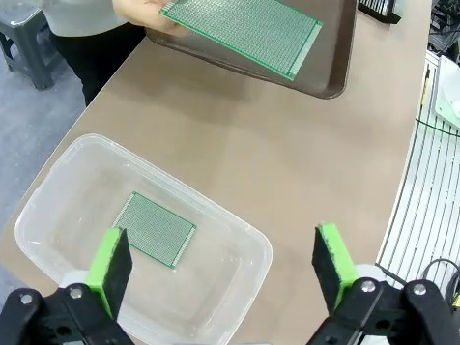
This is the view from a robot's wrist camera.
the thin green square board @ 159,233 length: 0.117 m
